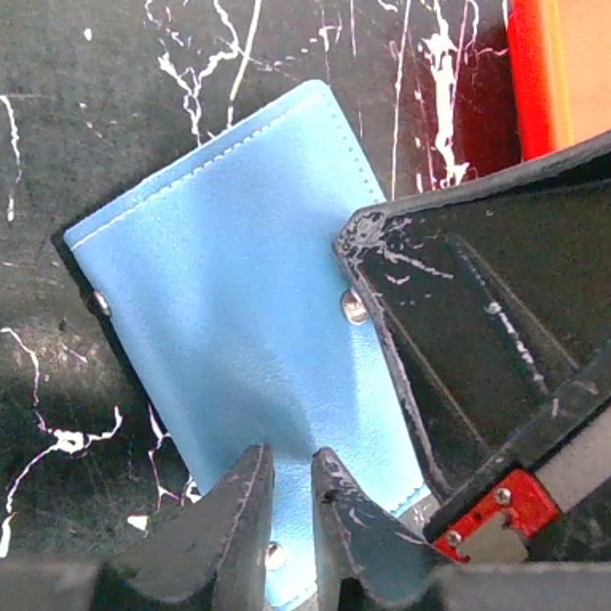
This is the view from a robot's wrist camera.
**If the end effector travels 0.059m straight along where it's pointed, does it stop short of the blue cover at 209,260? Write 1 for yes and 0 for no.**
0

**State the lateral offset of the blue cover at 209,260 with respect to the gripper tips. (in meters)**
Something like 0.018m left.

